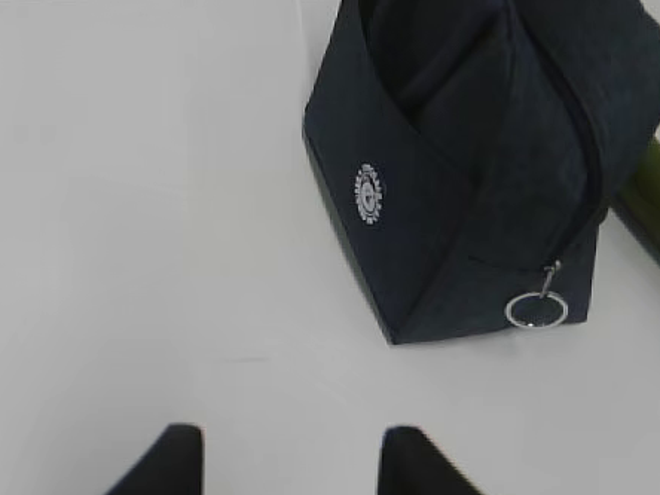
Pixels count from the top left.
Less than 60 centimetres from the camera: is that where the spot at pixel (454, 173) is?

yes

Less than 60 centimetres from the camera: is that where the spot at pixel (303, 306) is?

yes

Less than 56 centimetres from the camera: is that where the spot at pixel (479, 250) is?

yes

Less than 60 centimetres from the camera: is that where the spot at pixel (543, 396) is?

yes

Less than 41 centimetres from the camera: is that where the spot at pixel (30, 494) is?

yes

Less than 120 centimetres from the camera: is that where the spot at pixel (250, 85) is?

yes

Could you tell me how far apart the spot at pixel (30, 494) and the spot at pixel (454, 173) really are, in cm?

about 23.1 centimetres

